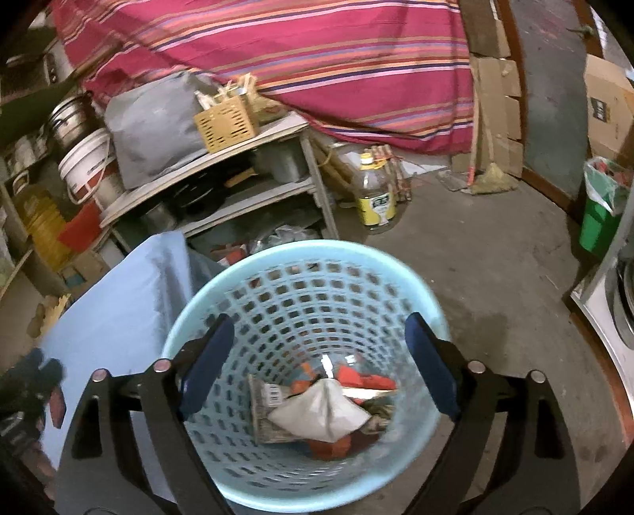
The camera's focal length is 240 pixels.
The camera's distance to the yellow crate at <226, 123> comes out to 572 mm.
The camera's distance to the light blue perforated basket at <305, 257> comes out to 270 mm.
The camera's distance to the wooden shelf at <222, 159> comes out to 588 mm.
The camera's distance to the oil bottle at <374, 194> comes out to 935 mm.
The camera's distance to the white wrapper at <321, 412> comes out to 251 mm.
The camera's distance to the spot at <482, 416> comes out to 46 mm.
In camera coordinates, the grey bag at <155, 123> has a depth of 559 mm.
